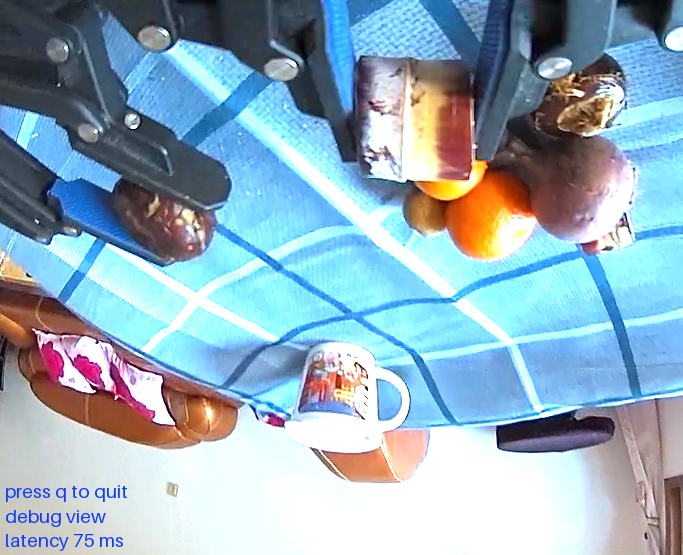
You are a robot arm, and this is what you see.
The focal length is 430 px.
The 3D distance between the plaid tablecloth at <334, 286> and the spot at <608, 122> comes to 24 centimeters.
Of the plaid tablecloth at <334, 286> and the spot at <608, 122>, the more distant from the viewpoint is the plaid tablecloth at <334, 286>.
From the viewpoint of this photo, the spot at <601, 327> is 31 centimeters away.
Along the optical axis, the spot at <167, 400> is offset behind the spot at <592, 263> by 198 centimeters.
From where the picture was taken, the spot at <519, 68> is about 7 centimeters away.
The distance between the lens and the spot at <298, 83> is 9 centimeters.
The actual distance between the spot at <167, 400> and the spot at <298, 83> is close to 249 centimeters.
